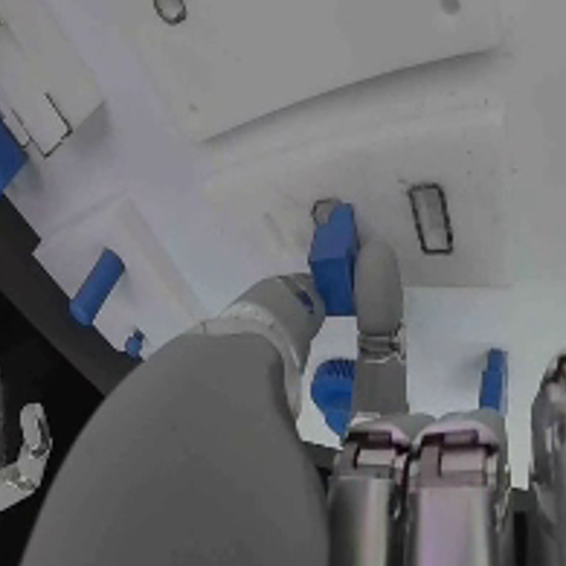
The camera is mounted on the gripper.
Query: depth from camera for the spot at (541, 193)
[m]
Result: ~0.106 metres
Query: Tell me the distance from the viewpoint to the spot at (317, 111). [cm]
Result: ~12.9 centimetres
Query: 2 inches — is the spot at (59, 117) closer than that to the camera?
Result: No
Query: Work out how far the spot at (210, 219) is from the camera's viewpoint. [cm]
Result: ~18.9 centimetres
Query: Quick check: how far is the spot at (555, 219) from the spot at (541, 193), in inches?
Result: ~0.4 inches
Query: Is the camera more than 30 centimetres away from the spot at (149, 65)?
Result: No
